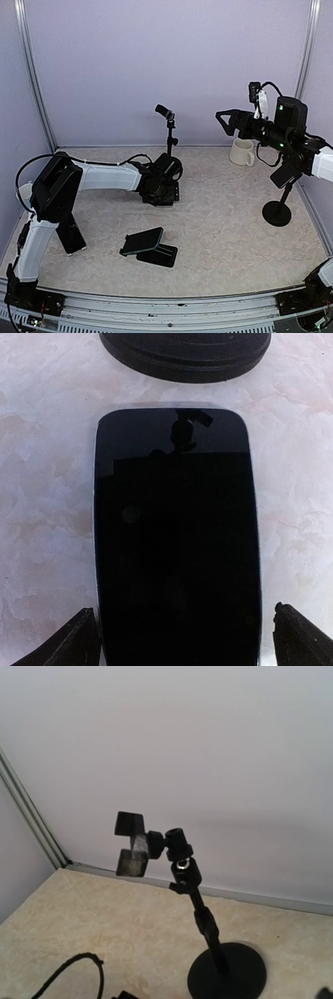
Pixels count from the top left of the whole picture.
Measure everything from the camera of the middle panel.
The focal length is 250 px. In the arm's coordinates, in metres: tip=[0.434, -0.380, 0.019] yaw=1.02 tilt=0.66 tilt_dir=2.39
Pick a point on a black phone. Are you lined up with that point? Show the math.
Black phone: pixel (175, 541)
Where the gripper would land if lowered straight down: (185, 620)
Error right in the picture ≈ -0.003 m
Error up in the picture ≈ 0.034 m
Picture right, in the arm's axes = (cos(yaw), sin(yaw)) = (cos(1.02), sin(1.02)) = (0.523, 0.852)
Picture up, in the arm's axes = (-sin(yaw), cos(yaw)) = (-0.852, 0.523)
Move = error right × picture right + error up × picture up = -0.003 × (0.523, 0.852) + 0.034 × (-0.852, 0.523) = (-0.031, 0.015) m
New position = tip + move = (0.434, -0.380) + (-0.031, 0.015) = (0.403, -0.365) m
Length of the move = √((-0.031)² + 0.015²) = 0.034 m
Lined up (within 0.02 m)? 0.034 ≥ 0.02, so no
